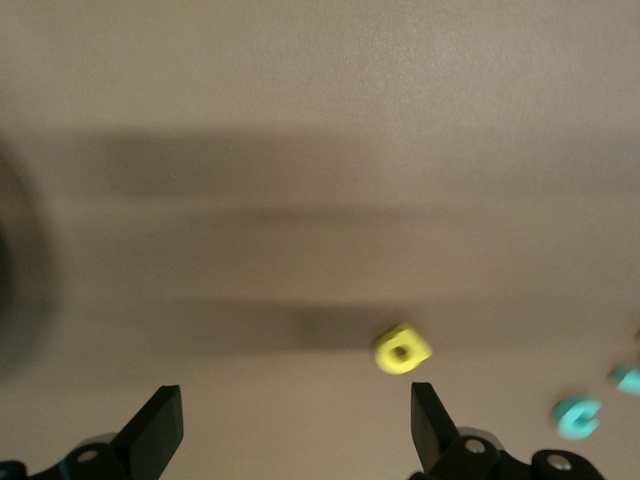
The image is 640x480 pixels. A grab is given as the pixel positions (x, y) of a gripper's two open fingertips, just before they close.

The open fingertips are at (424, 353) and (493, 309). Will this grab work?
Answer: No

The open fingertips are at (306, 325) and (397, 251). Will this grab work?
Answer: No

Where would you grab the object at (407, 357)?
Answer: [[350, 375], [451, 322]]

